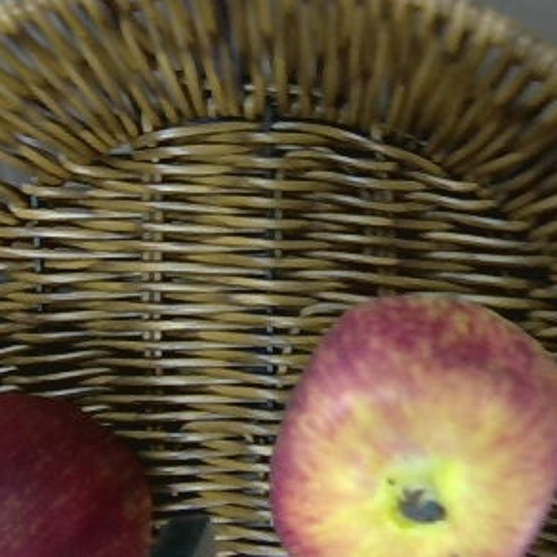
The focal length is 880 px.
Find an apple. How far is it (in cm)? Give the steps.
Pixel: (424, 443)
Endpoints: (289, 406), (549, 512)
Size in the image = sqrt((549 - 289)^2 + (512 - 406)^2) = 281 px
True size ≈ 5.7 cm
Distance = focal length * true size / size in the image = 880 * 5.7 / 281 = 17.9 cm
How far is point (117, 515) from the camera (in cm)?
20.7
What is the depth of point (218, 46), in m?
0.211
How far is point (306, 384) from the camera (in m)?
0.188
